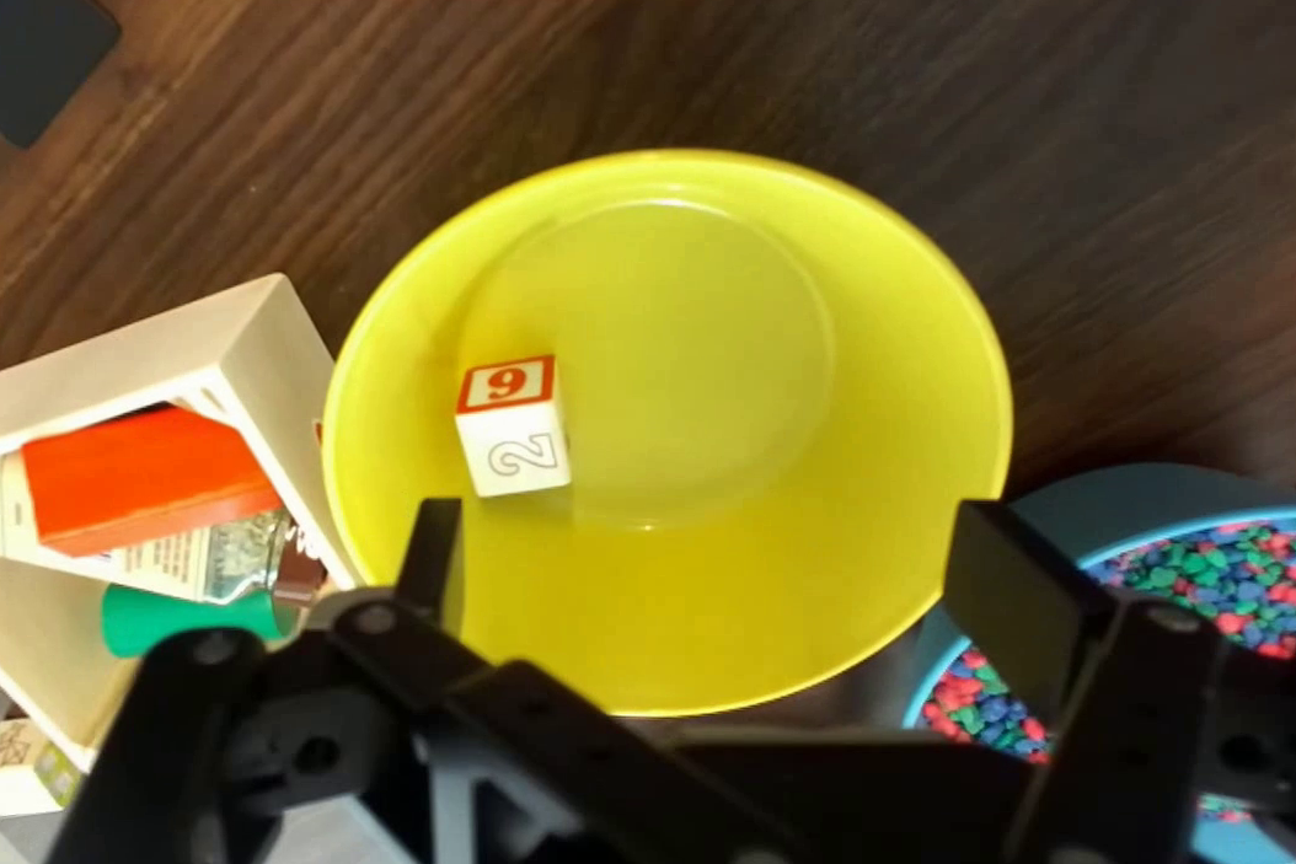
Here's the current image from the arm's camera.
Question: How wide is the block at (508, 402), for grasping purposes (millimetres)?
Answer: About 30 mm.

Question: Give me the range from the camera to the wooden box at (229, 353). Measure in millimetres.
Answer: About 234 mm.

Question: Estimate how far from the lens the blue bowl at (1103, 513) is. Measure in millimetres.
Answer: About 268 mm.

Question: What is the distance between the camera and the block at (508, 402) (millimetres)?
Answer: About 262 mm.

